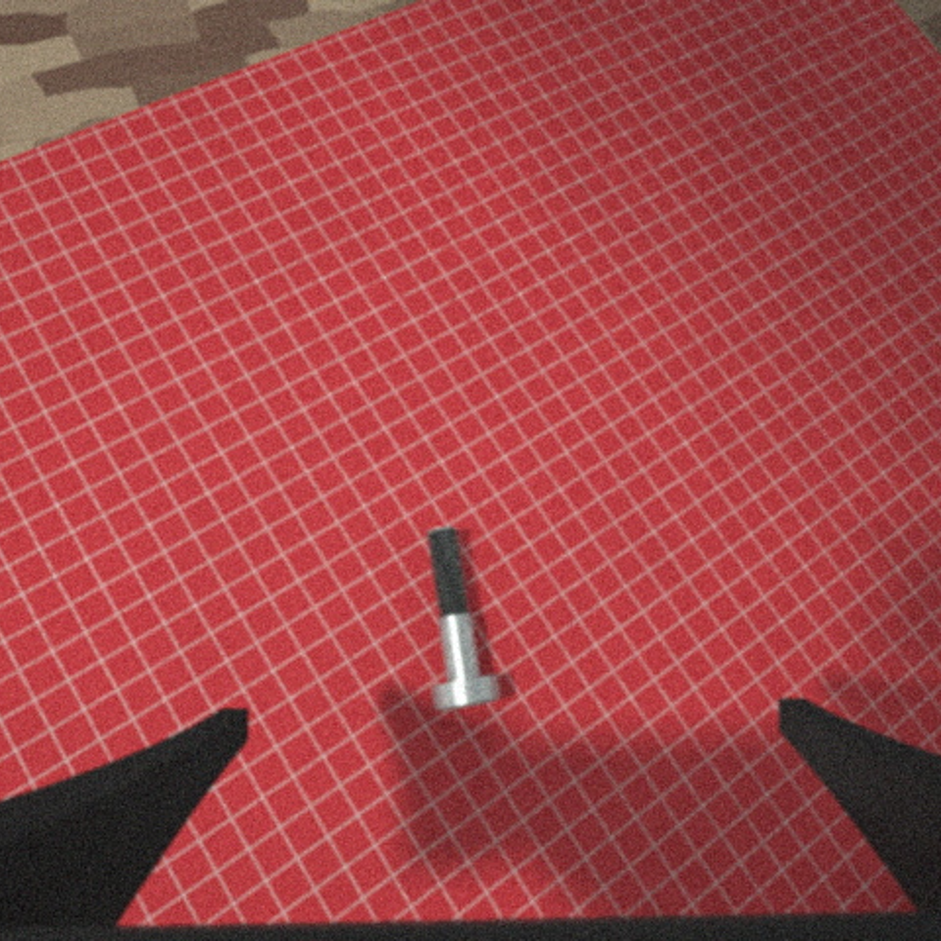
Lining up with the bolt at (455, 628) — what's the left/right and up/down move for the gripper in inches?
0.6 inches left / 0.2 inches up

Depth to the bolt at (455, 628), please. [inches]
8.5 inches

Quick one: lateral offset from the jaws to the spot at pixel (304, 642) in inches?
2.4 inches left

